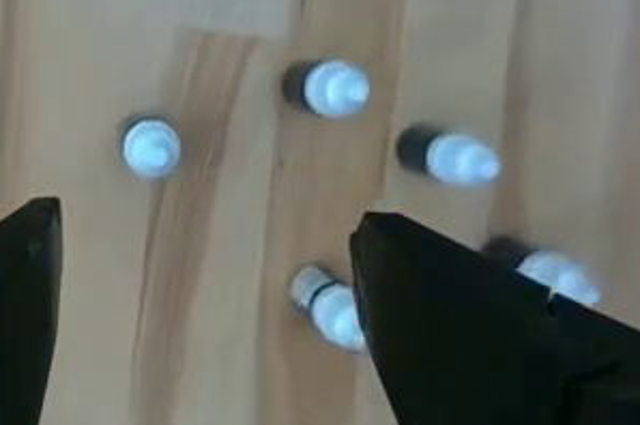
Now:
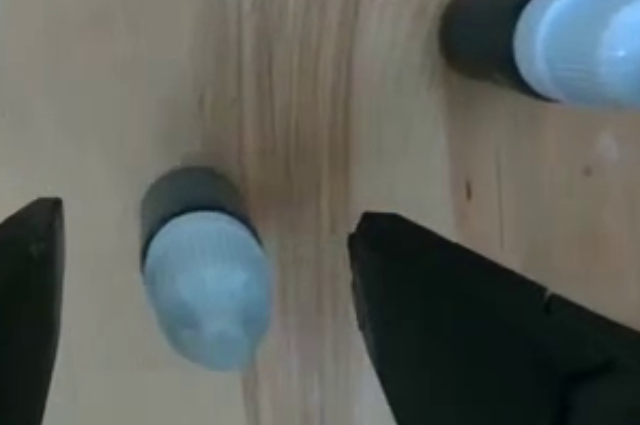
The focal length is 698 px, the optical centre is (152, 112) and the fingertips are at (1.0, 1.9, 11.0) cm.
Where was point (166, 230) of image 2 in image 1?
[130, 134]
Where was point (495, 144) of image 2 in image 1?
[297, 142]
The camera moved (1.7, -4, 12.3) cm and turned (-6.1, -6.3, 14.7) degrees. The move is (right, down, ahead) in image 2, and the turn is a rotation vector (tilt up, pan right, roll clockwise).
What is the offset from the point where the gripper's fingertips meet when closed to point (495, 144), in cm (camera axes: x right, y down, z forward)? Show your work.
Same point in image 1: (297, 142)
Lens distortion: small
With the camera's turn undone = (297, 142) rotated by (6.1, 6.3, -14.7) degrees = (373, 19)
Shift in y = 19 − 144 = -125 px
Pixels from centre = 19 − 112 = -93 px
Depth = (focal length × move down − pixels from centre × move ahead) ÷ shift = (698 × (-4) − (-93) × 12.3) ÷ (-125) = (-2792 − (-1143.9)) ÷ (-125) = -1648.1 ÷ (-125) = 13.2 cm
Right of the camera = (x − centre x) × depth ÷ focal length = (495 − 152) × 13.2 ÷ 698 = 6.5 cm
Down from the camera = (y − centre y) × depth ÷ focal length = (144 − 112) × 13.2 ÷ 698 = 0.6 cm
From the fingertips = (right, down, depth) − fingertips = (6.5, 0.6, 13.2) − (1.0, 1.9, 11.0) = (5.5, -1.3, 2.2) cm
If I closed now, would that point be between the fingertips? no
